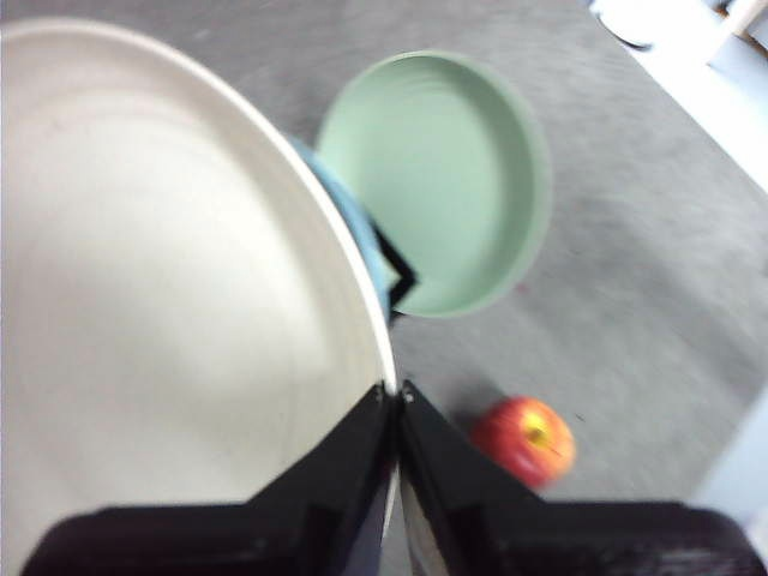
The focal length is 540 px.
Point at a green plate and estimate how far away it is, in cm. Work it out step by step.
Position in the image: (433, 143)
Edge pixels: (388, 60), (504, 290)
Size in the image = sqrt((504 - 388)^2 + (290 - 60)^2) = 258 px
Real size ≈ 19.4 cm
Depth = focal length * real size / size in the image = 540 * 19.4 / 258 = 40.6 cm
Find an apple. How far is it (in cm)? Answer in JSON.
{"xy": [521, 432], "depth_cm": 39.4}
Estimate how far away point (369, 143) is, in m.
0.44
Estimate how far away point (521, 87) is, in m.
0.70
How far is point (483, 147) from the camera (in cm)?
40.6
